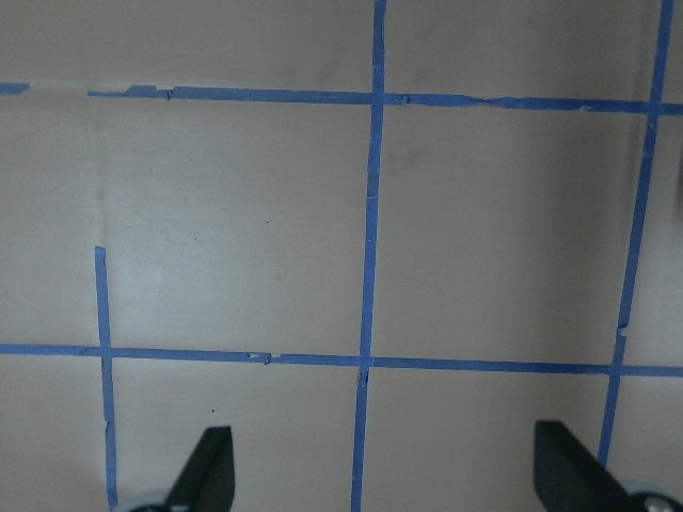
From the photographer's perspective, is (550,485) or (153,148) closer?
(550,485)

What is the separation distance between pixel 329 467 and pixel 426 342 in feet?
0.527

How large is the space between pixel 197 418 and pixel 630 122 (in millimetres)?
480

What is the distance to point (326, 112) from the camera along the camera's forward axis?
42.9 centimetres

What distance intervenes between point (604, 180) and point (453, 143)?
0.138 metres

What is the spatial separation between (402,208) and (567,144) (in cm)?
15.2

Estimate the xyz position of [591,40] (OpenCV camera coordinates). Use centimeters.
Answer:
(20.8, -18.1, 41.5)

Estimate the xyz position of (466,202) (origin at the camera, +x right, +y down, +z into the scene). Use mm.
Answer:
(110, -48, 442)

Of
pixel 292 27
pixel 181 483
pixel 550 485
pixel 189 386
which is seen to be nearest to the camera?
pixel 181 483

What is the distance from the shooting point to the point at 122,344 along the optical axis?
1.546ft

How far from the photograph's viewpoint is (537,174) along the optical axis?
0.436 m

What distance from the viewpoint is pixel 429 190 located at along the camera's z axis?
0.440 m

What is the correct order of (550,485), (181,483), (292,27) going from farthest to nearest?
(292,27) > (550,485) > (181,483)

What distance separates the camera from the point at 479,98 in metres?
0.425

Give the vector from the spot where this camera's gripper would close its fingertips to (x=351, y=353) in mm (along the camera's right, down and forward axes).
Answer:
(-4, 35, 310)

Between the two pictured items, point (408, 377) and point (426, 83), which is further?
point (408, 377)

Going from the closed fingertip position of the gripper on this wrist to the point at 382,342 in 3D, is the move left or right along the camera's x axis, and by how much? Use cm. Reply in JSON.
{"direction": "right", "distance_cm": 2.5}

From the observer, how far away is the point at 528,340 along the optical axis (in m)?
0.466

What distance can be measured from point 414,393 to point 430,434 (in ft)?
0.154

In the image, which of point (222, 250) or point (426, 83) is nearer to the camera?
point (426, 83)

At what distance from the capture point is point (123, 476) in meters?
0.498

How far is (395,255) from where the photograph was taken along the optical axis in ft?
1.483

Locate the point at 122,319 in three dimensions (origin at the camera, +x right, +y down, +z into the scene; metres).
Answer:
(-0.208, 0.060, 0.466)

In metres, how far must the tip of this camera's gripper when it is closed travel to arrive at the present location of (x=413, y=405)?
0.336

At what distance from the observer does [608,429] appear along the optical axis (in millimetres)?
482

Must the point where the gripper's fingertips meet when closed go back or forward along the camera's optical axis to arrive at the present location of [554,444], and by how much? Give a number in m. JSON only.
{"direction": "back", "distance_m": 0.030}

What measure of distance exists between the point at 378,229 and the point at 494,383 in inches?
7.33
